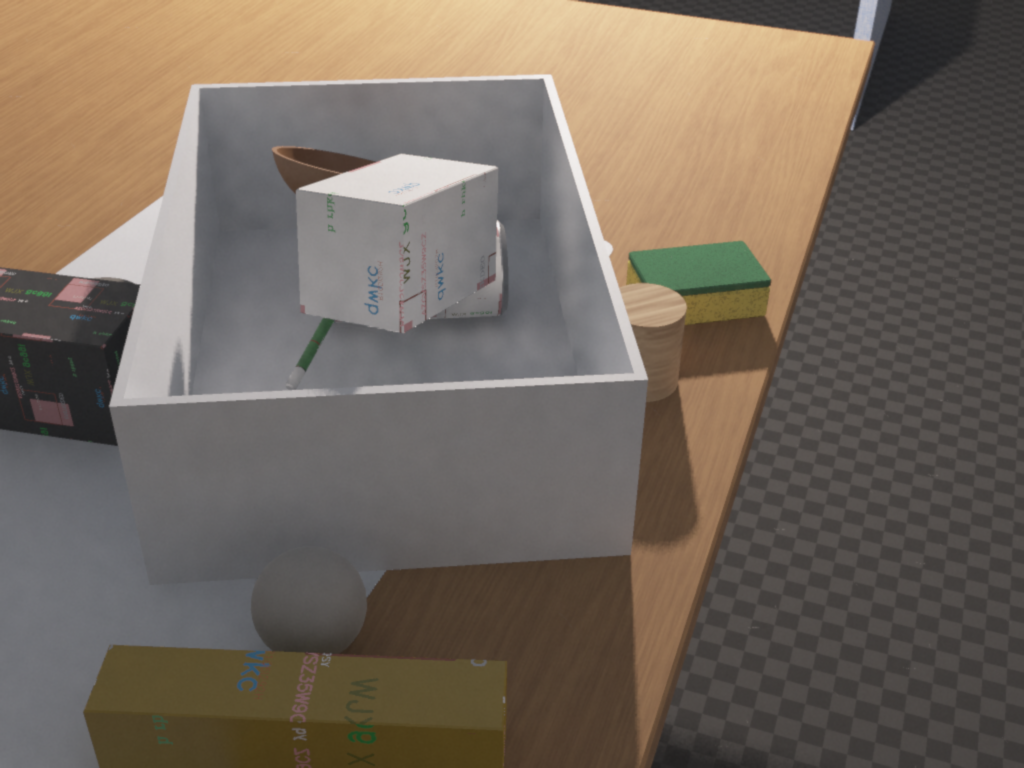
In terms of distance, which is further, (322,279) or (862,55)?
(862,55)

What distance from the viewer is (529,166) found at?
957 millimetres

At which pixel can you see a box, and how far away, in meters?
(396, 240), 0.681 meters

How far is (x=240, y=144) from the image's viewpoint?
0.922m

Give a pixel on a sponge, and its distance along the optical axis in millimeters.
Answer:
[706,279], 863 millimeters

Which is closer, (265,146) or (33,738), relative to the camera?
(33,738)

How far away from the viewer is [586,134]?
111.7 cm

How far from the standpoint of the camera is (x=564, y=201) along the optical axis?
0.840 metres

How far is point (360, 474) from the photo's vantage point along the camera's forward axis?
635 millimetres

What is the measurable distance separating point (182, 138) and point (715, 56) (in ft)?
2.083

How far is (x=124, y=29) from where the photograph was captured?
4.280ft

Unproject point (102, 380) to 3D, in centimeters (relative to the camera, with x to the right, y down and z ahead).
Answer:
(-23.8, -0.2, 72.7)

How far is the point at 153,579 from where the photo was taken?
2.176 ft

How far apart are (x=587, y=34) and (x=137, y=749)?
95.4 cm

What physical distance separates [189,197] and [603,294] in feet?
0.988

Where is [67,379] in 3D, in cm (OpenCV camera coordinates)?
(-26.1, -0.3, 73.2)

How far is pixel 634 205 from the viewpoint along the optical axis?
1.012 meters

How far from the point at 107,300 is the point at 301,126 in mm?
235
